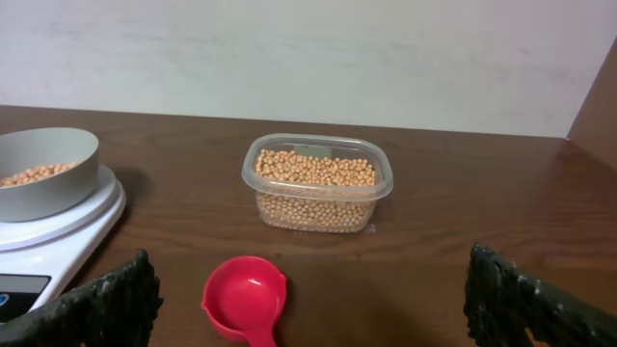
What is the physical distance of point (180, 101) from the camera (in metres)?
0.59

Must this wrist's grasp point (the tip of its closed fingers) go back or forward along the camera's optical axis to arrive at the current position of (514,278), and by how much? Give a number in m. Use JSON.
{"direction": "back", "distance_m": 0.023}

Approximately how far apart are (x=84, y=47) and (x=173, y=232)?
420 millimetres

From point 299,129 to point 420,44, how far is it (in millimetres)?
264

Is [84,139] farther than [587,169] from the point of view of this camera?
No

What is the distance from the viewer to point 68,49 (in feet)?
1.77

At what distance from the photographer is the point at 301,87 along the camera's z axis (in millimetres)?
584

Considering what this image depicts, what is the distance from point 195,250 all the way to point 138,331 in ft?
0.80

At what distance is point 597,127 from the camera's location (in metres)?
0.58

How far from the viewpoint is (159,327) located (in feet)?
0.81

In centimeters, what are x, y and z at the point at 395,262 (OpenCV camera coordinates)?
(9.2, 9.3, 31.9)

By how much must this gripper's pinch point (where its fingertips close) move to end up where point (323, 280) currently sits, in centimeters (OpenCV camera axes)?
(1.7, 6.8, 20.2)

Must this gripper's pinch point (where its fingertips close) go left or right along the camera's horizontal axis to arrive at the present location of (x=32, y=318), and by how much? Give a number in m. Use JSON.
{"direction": "left", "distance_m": 0.053}

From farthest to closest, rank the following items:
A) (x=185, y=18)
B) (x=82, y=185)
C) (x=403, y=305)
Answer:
(x=185, y=18) → (x=82, y=185) → (x=403, y=305)

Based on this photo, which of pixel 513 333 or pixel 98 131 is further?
pixel 98 131

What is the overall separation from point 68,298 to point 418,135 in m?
0.61

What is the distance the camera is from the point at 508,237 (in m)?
0.36

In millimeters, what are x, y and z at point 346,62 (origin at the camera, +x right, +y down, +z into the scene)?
(74, -198, 564)

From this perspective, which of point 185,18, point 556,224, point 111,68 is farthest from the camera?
point 111,68

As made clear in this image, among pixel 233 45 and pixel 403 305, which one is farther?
pixel 233 45

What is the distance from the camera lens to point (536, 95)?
1.994 ft

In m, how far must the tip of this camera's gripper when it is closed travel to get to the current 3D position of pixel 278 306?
0.17

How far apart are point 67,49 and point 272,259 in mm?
534

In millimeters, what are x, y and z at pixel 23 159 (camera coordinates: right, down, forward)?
(-300, -13, 329)

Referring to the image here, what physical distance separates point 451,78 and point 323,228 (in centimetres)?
42.8

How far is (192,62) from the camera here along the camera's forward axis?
1.816 ft

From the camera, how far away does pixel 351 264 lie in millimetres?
315
